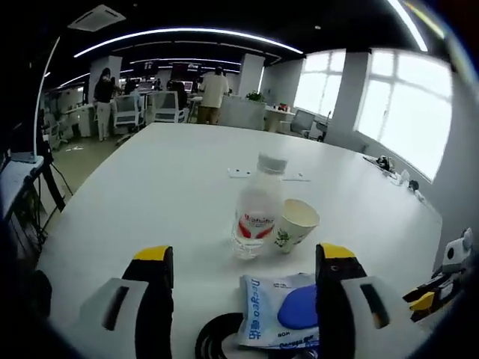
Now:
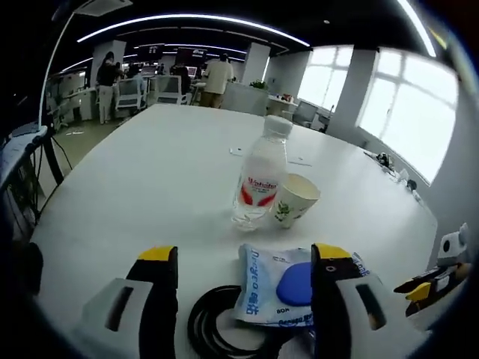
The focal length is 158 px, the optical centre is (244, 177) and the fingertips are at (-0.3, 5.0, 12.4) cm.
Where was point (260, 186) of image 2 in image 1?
[257, 222]
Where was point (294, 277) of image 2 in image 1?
[295, 301]
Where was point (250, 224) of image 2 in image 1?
[250, 252]
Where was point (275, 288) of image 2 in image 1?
[277, 313]
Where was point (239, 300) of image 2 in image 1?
[242, 327]
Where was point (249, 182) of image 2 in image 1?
[246, 219]
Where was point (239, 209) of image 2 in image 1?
[237, 241]
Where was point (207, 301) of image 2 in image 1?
[212, 327]
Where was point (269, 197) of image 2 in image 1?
[267, 230]
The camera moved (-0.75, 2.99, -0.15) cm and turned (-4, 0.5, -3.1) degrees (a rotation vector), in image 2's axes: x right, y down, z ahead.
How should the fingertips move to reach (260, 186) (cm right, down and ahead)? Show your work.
Same point in image 1: (257, 222)
Lens distortion: small
Corrected for the turn = (257, 222) rotated by (4, -0.5, 3.1) degrees = (253, 211)
Disparity in y = 211 - 186 = 25 px
Pixels from centre = 211 - 177 = 34 px
Depth = (focal length × move down - pixels from centre × move ahead) / disparity = (158 × 2.99 - 34 × (-0.15)) / 25 = (472.42 - (-5.1)) / 25 = 477.52 / 25 = 19.1 cm
Right of the camera = (x - centre x) × depth / focal length = (260 - 244) × 19.1 / 158 = 1.9 cm
Down from the camera = (y - centre y) × depth / focal length = (186 - 177) × 19.1 / 158 = 1.1 cm
From the fingertips = (right, down, depth) - fingertips = (1.9, 1.1, 19.1) - (-0.3, 5.0, 12.4) = (2.2, -3.9, 6.7) cm
Is that point where the fingertips would close? no
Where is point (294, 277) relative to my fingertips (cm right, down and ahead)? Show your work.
Same point in image 1: (295, 301)
Lens distortion: too large to triangulate
Depth by eye ≈ 16.7 cm
Right of the camera ≈ 6.4 cm
Down from the camera ≈ 12.8 cm
From the fingertips = (right, down, depth) - fingertips = (6.4, 12.8, 16.7) - (-0.3, 5.0, 12.4) = (6.7, 7.8, 4.3) cm
Is that point where the fingertips would close? no
